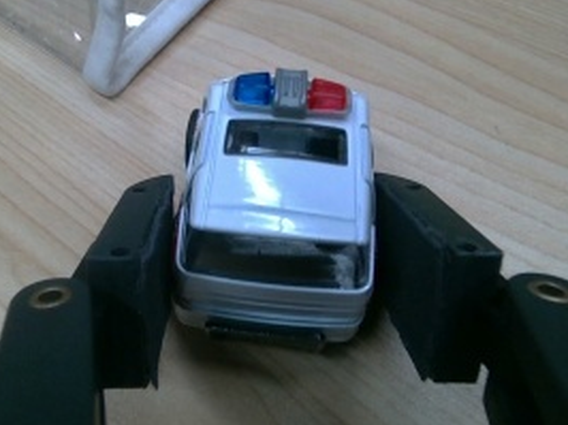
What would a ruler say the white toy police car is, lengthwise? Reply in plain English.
It comes to about 5.0 centimetres.
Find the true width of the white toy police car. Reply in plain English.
About 3.3 centimetres, judging by the image.
